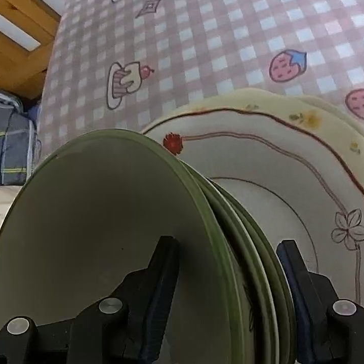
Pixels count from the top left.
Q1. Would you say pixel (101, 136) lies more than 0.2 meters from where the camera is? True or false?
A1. False

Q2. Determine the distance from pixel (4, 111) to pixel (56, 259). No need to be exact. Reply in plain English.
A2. Roughly 0.84 meters in a straight line.

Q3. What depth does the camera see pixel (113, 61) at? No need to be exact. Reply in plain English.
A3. 0.29 meters.

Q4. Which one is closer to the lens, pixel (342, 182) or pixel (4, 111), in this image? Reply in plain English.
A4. I'd say pixel (342, 182).

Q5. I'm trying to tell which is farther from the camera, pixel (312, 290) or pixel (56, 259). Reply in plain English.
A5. Farther: pixel (56, 259)

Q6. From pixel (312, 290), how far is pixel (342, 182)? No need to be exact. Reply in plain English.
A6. Somewhere around 0.07 meters.

